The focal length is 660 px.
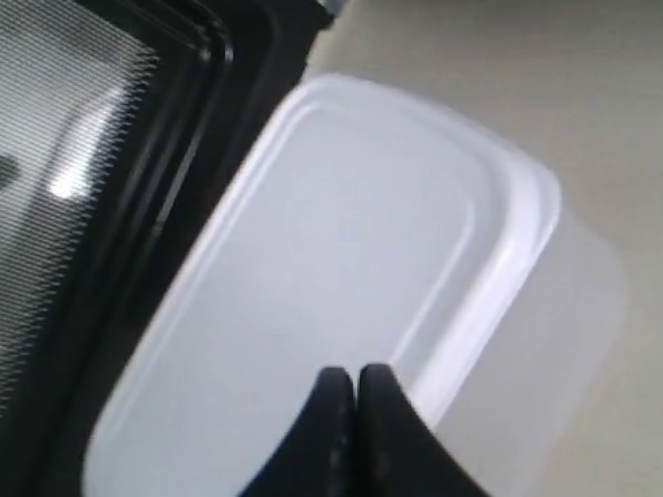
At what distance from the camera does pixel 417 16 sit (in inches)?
12.29

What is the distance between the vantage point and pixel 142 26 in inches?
11.88

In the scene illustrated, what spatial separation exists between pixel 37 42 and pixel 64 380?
0.154 m

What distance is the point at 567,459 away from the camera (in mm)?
182

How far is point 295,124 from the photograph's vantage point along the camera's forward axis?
0.256 m

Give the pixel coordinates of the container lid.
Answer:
[318,291]

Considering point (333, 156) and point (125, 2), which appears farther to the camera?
point (125, 2)

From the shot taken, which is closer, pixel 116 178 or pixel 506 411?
pixel 506 411

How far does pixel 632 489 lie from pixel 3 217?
26.6 centimetres

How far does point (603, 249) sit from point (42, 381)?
10.05 inches

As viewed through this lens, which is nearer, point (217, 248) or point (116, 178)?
point (217, 248)

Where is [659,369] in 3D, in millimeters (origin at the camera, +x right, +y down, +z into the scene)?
(85, 31, 171)

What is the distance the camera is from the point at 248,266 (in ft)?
0.813

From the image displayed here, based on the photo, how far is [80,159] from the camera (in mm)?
307

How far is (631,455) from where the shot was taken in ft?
0.556

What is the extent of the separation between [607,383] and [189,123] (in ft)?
0.717

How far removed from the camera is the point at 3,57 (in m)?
0.284

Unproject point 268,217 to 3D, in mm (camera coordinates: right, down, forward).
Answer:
(-23, -12, 249)
